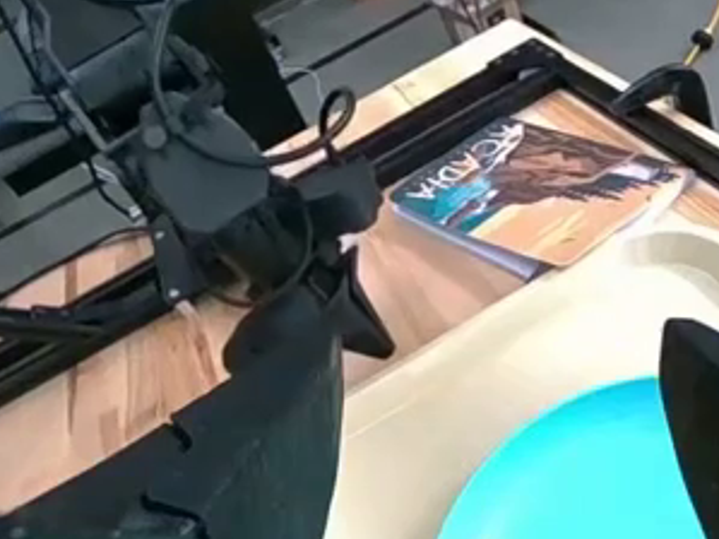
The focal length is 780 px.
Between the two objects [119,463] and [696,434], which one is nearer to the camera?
[119,463]

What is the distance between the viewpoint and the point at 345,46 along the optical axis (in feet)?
10.168

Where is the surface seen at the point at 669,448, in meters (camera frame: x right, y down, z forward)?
(0.179, 0.103, 0.437)

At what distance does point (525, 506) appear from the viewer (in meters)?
0.452

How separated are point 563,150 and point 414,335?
0.227 m

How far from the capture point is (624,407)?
46.1 centimetres

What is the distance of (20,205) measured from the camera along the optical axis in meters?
3.285

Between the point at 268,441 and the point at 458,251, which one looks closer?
the point at 268,441

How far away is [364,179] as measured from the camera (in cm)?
50.6

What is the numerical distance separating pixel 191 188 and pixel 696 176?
0.393 meters

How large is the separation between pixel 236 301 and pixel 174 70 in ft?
0.855

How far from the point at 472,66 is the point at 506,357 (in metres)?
0.420

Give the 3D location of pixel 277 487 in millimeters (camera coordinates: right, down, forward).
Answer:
(-8, 21, 77)

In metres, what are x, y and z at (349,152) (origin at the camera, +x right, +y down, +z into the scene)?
(-0.008, -0.121, 0.805)

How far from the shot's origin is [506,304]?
570 mm

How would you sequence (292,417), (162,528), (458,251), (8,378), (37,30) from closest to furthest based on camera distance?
(162,528), (292,417), (37,30), (458,251), (8,378)

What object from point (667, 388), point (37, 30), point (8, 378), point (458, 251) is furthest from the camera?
point (8, 378)

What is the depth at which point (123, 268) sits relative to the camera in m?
0.822

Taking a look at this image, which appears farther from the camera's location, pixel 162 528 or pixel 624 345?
pixel 624 345

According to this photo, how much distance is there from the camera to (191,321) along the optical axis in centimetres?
72.6

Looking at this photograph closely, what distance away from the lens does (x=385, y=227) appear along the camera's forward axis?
712 millimetres

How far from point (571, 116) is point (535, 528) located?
41.4 cm

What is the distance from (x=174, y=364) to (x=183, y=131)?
0.300 meters
